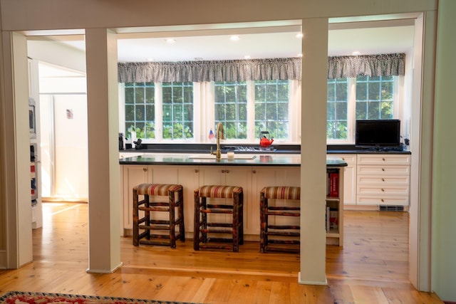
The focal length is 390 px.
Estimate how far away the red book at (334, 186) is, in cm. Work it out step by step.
Opposite edges: (334, 172), (333, 197)
True size: about 26.3 cm
Size in pixels = sqrt((334 - 333)^2 + (197 - 172)^2) = 25 px
Distance from the camera = focal length * true size / size in pixels = 390 * 26.3 / 25 = 410.3 cm
